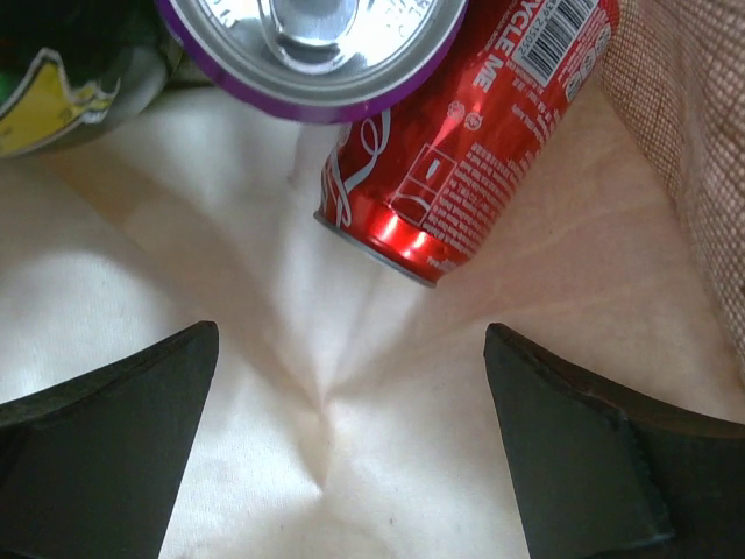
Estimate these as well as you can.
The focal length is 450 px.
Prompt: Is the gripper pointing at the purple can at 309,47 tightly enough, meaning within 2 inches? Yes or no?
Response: No

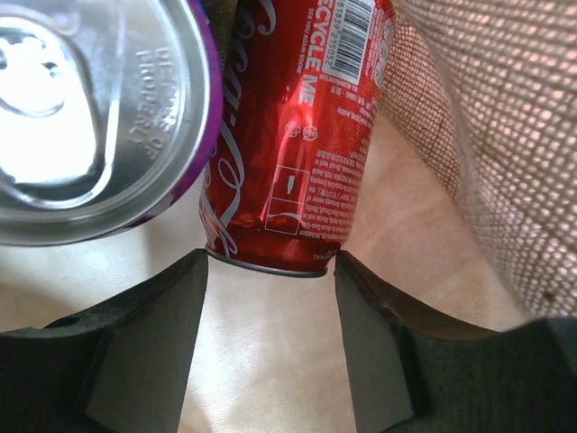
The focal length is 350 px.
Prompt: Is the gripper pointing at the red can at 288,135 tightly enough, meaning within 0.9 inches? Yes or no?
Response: No

